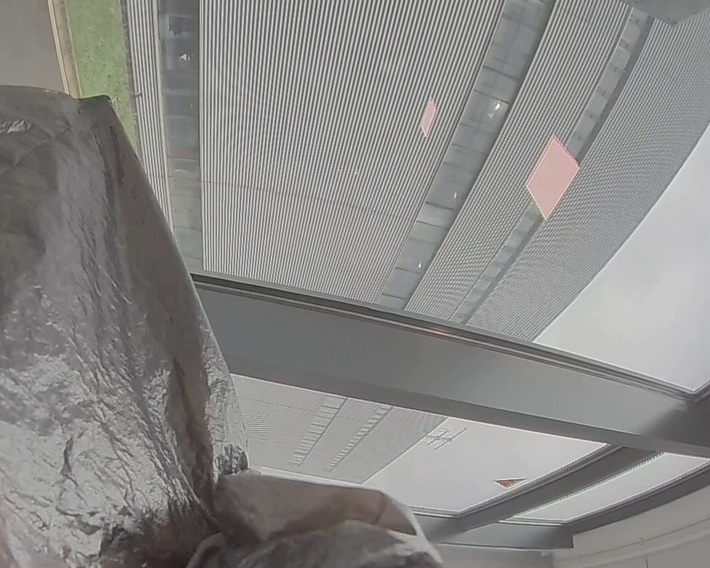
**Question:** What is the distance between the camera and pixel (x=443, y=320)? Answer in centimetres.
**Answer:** roughly 77.6 centimetres

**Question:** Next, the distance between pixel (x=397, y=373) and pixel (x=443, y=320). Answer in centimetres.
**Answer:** roughly 16.9 centimetres

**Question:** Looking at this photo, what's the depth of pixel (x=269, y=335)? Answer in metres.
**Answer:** roughly 0.636 metres

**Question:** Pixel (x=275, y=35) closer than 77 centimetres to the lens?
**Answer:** yep

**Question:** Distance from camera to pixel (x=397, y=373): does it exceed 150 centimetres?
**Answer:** nope

